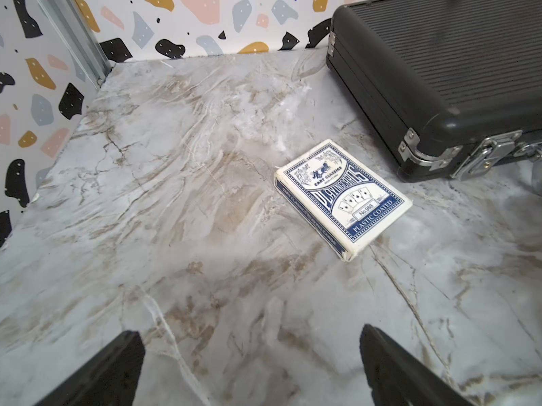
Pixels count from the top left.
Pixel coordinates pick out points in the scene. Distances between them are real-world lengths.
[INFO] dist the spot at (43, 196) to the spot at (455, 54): 0.404 meters.
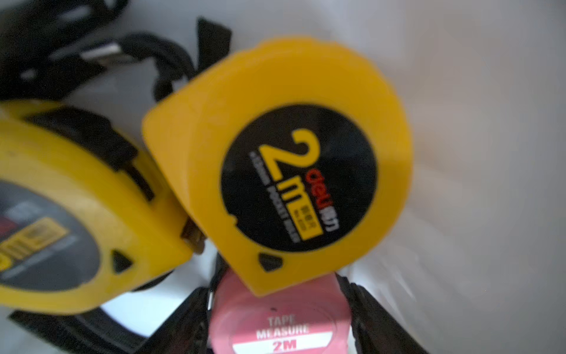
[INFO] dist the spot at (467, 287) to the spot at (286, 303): 0.112 meters.
